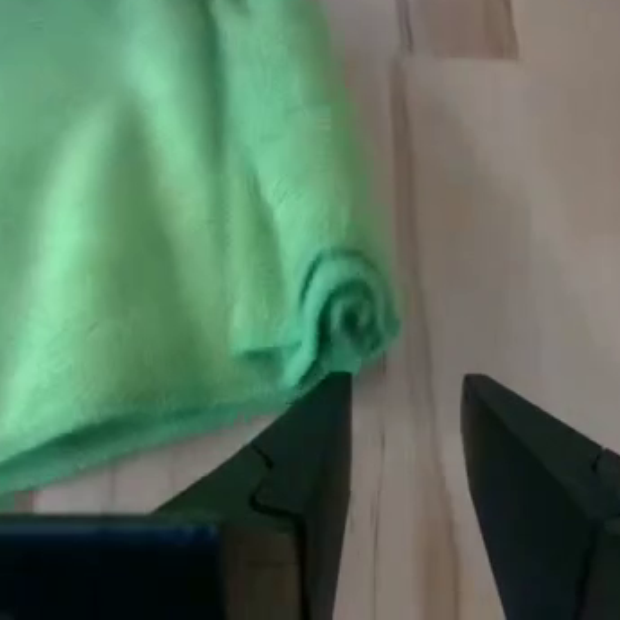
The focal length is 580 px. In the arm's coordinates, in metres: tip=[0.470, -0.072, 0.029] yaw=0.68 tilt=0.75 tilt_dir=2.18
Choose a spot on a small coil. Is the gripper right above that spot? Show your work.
Small coil: at (351, 315)
Where the gripper would land: (402, 426)
Offset right in the image ≈ -0.012 m
Offset up in the image ≈ 0.024 m
Image right, in the arm's axes = (cos(yaw), sin(yaw)) = (cos(0.68), sin(0.68)) = (0.778, 0.629)
Image up, in the arm's axes = (-sin(yaw), cos(yaw)) = (-0.629, 0.778)
Move = offset right · image right + offset up · image up = -0.012 · (0.778, 0.629) + 0.024 · (-0.629, 0.778) = (-0.024, 0.011) m
Target = tip + move = (0.470, -0.072) + (-0.024, 0.011) = (0.446, -0.061) m
Distance to move = √((-0.024)² + 0.011²) = 0.026 m
Lined up (within 0.02 m)? 0.026 ≥ 0.02, so no
